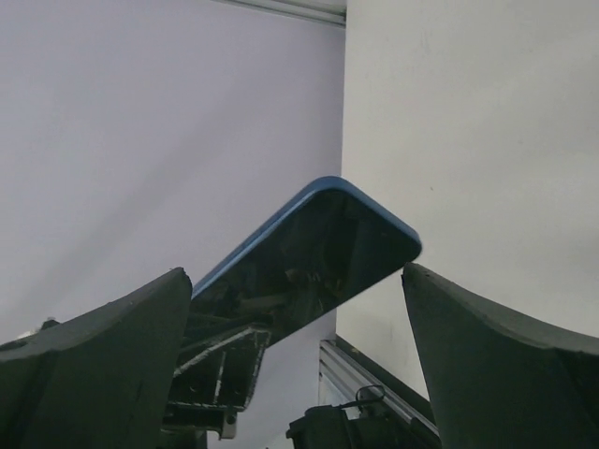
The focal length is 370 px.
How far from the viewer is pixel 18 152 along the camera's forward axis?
0.644 meters

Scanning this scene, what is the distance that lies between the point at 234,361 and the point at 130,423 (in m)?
0.143

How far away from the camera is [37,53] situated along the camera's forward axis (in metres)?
0.654

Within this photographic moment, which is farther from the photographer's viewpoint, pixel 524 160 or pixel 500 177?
pixel 500 177

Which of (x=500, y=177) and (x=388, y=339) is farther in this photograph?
(x=388, y=339)

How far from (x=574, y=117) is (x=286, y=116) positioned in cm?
58.6

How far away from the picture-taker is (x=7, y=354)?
0.068 m

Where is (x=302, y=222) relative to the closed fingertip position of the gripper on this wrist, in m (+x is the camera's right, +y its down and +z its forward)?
(0.002, -0.021, 0.013)

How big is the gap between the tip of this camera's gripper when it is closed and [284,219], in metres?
0.025

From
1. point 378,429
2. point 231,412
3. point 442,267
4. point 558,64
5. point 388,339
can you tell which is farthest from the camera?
point 388,339

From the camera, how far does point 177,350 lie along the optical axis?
0.131 meters

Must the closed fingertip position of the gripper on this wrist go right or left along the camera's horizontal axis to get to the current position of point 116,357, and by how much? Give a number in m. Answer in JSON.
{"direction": "left", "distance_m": 0.044}

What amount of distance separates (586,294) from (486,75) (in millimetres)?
241

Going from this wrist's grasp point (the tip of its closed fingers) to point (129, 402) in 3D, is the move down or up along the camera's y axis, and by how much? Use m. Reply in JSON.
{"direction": "down", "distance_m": 0.028}

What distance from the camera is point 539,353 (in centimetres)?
6.4

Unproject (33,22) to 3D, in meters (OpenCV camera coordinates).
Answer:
(-0.480, -0.371, 0.651)

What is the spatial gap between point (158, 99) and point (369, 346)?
24.18 inches

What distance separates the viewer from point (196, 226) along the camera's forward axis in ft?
2.444

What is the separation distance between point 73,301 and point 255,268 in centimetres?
64.6

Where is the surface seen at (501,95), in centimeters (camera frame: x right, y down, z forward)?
(20.5, -13.7, 36.9)

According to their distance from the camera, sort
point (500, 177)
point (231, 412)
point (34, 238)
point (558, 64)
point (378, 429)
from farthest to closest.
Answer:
point (34, 238) > point (378, 429) > point (500, 177) > point (558, 64) > point (231, 412)

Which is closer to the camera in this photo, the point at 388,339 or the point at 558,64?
the point at 558,64

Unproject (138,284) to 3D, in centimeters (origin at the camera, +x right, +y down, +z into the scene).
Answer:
(-31.7, 10.8, 71.3)

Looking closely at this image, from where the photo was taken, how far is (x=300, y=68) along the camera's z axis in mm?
810

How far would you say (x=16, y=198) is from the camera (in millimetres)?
643

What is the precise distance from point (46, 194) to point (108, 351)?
0.715 meters

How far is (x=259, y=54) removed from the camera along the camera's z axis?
0.782 meters
